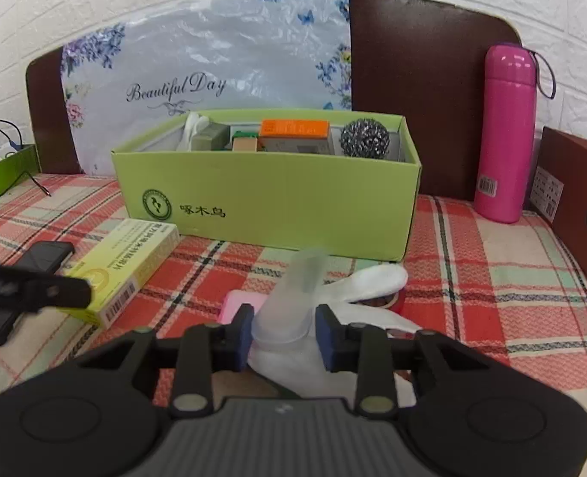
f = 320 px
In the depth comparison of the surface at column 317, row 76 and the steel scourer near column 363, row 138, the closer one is the steel scourer near column 363, row 138.
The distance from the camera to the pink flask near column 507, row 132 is twenty-seven centimetres.
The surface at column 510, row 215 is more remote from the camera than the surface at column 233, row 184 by five centimetres.
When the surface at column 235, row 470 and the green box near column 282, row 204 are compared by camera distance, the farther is the green box near column 282, row 204.
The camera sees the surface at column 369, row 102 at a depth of thirty-four centimetres.
